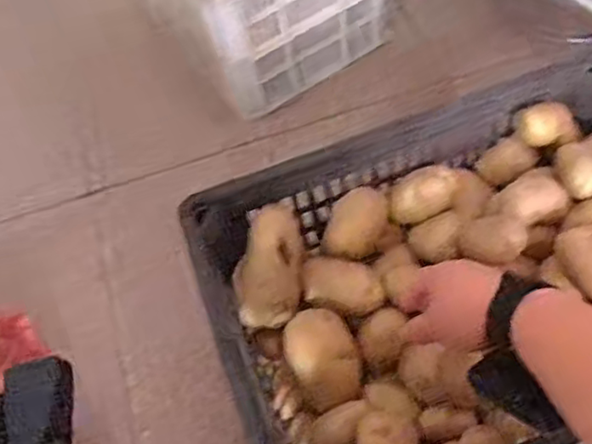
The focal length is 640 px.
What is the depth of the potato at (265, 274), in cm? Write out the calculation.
Edge pixels: (275, 203), (263, 327)
True size ≈ 12.8 cm
Size in pixels = √((275 − 263)² + (327 − 203)²) = 125 px
Distance = focal length × true size ÷ size in pixels = 640 × 12.8 ÷ 125 = 65.5 cm
